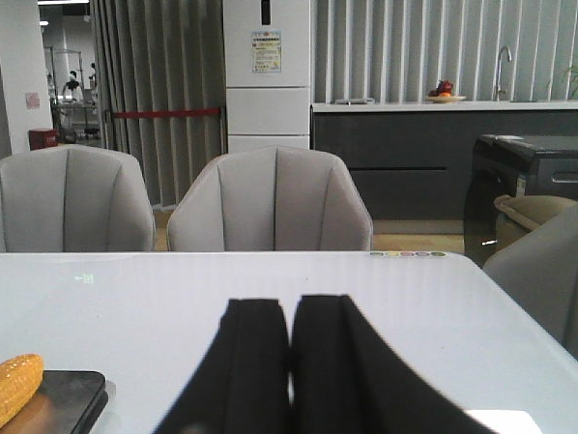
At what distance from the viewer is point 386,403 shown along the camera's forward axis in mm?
72

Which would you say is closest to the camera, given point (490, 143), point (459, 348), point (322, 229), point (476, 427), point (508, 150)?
point (476, 427)

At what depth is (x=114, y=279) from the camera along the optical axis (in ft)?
2.555

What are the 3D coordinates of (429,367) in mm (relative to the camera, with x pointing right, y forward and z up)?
(154, 536, -166)

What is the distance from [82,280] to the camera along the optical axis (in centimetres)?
77.5

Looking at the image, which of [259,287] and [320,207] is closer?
[259,287]

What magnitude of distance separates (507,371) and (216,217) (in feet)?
2.539

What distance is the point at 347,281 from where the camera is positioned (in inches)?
30.07

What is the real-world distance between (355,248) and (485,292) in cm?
37.1

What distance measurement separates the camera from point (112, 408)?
0.463m

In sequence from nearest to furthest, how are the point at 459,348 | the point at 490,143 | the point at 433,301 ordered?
1. the point at 459,348
2. the point at 433,301
3. the point at 490,143

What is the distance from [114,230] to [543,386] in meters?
0.941

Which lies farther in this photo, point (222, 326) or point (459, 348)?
point (459, 348)

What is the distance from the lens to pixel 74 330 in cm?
61.9

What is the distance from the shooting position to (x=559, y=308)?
2.508ft

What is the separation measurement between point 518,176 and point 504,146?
201 millimetres

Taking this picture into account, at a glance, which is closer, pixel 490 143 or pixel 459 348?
pixel 459 348

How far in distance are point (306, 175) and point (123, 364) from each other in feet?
2.370

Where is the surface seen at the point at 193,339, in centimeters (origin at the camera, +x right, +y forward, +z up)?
(-11.7, 59.1, -15.1)

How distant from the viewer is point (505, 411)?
1.531 feet

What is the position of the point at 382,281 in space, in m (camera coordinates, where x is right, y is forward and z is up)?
(0.148, 0.762, -0.102)

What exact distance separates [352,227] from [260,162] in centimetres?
30.0

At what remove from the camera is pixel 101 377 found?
1.475ft
